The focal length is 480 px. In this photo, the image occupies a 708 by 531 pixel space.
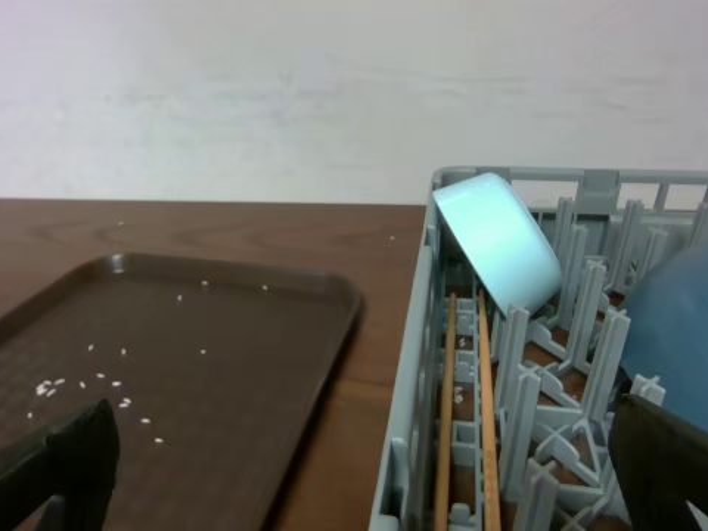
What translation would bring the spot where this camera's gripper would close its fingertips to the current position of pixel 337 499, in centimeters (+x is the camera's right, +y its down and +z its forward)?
(-1.2, 9.8, 17.6)

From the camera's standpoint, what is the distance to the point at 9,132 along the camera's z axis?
0.668 metres

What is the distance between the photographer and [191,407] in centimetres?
33.3

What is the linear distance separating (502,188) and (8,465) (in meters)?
0.312

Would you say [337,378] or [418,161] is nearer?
[337,378]

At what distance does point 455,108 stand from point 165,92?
1.181ft

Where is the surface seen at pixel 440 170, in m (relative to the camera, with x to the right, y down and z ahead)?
(0.080, -0.088, 0.441)

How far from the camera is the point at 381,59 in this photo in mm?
547

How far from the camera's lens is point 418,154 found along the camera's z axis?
0.591 m

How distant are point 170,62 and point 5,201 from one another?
350 mm

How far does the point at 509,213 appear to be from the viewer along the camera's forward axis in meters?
0.316

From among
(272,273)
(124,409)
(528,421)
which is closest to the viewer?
(528,421)

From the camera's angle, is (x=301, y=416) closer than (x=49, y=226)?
Yes

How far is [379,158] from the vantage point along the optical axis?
0.602 meters

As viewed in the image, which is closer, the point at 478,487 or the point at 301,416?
the point at 478,487

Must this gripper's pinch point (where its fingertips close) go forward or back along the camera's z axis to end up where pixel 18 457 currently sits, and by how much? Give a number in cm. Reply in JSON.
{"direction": "back", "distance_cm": 2.4}

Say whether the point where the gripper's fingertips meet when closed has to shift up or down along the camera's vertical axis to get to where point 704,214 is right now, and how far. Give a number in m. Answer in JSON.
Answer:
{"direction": "up", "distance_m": 0.079}

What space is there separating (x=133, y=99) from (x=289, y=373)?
17.98 inches

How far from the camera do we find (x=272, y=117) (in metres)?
0.598

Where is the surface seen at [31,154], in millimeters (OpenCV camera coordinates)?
(-452, -157, 679)

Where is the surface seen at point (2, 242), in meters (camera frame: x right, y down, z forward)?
(-0.425, -0.028, 0.587)

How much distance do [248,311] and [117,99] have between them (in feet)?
1.254

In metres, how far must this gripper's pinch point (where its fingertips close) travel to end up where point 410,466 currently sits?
0.104

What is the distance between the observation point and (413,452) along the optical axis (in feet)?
0.650

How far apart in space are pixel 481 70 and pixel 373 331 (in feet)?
1.087

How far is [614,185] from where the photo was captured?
0.422m

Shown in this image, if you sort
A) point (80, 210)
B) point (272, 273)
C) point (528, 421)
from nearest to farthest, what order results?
point (528, 421) < point (272, 273) < point (80, 210)
